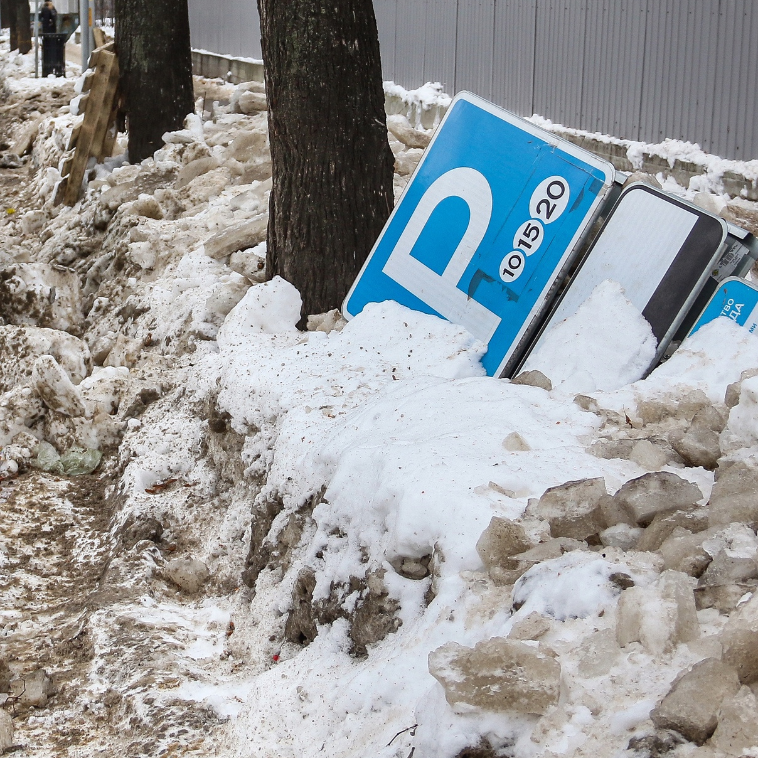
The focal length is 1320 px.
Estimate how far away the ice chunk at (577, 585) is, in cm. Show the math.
Endpoints: (513, 587), (628, 576)
Actual size ~ 22.9 cm
Size in the image = sqrt((628 - 513)**2 + (587 - 576)**2) = 116 px
Depth = focal length * actual size / size in the image = 1320 * 22.9 / 116 = 260.6 cm
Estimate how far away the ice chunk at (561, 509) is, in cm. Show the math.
Endpoints: (525, 516), (603, 515)
Actual size ~ 17.4 cm
Size in the image = sqrt((603 - 525)**2 + (516 - 515)**2) = 78 px
Depth = focal length * actual size / size in the image = 1320 * 17.4 / 78 = 294.5 cm
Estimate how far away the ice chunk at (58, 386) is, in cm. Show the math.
Endpoints: (37, 358), (85, 416)
Actual size ~ 30.2 cm
Size in the image = sqrt((85 - 37)**2 + (416 - 358)**2) = 75 px
Depth = focal length * actual size / size in the image = 1320 * 30.2 / 75 = 531.5 cm
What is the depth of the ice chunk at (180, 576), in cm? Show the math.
Endpoints: (165, 563), (203, 588)
Actual size ~ 13.6 cm
Size in the image = sqrt((203 - 165)**2 + (588 - 563)**2) = 45 px
Depth = focal length * actual size / size in the image = 1320 * 13.6 / 45 = 398.9 cm
